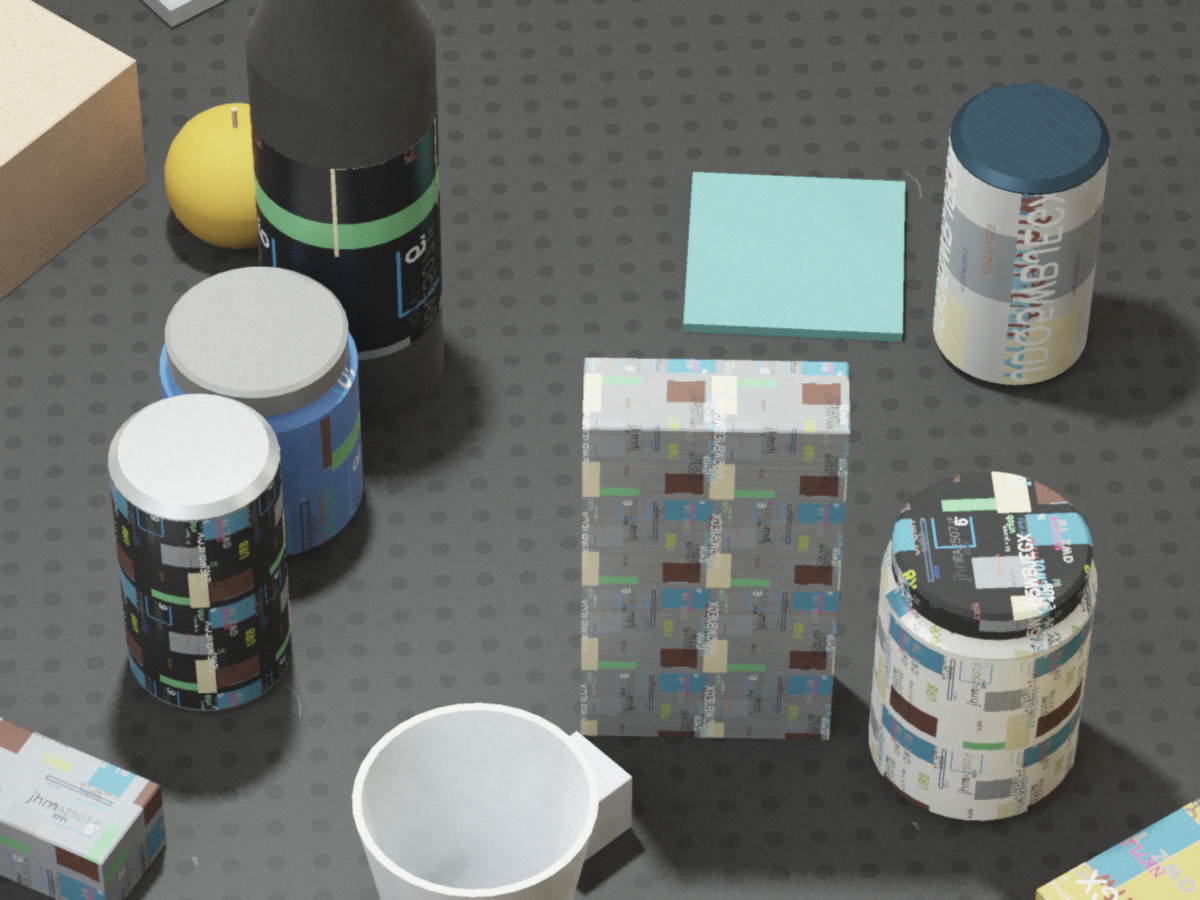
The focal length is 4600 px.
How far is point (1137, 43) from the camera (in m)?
2.115
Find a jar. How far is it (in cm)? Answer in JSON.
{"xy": [283, 377], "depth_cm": 182.8}
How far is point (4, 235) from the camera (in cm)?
197.5
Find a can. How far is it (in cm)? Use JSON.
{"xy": [1020, 233], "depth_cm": 189.4}
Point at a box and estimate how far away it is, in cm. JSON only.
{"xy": [711, 546], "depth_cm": 174.9}
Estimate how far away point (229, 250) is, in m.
2.019
